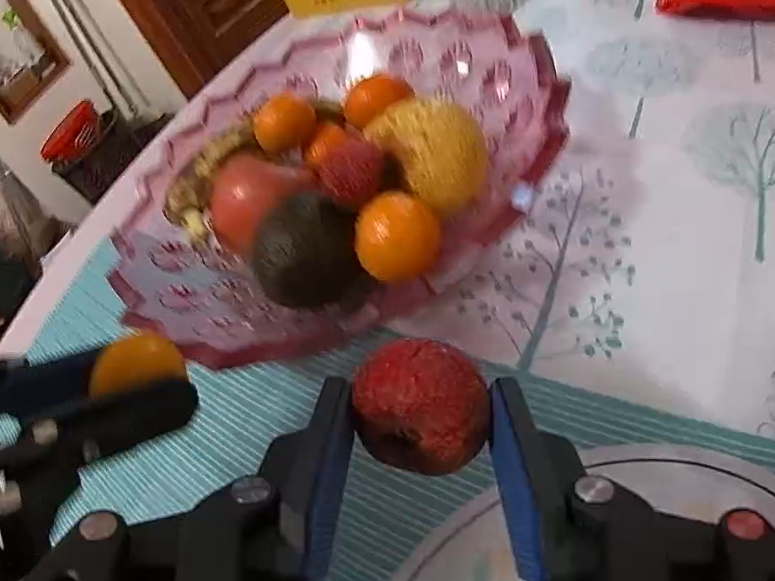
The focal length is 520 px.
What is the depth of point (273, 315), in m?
0.259
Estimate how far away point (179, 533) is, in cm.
7.1
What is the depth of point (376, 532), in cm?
19.9
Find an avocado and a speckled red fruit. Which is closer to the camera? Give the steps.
Avocado: pixel (302, 260), depth ≈ 23.3 cm
Speckled red fruit: pixel (419, 397), depth ≈ 10.8 cm
Compare the depths: 10.8 < 23.3
Answer: speckled red fruit
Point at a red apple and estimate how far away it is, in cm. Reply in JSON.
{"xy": [251, 184], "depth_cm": 27.6}
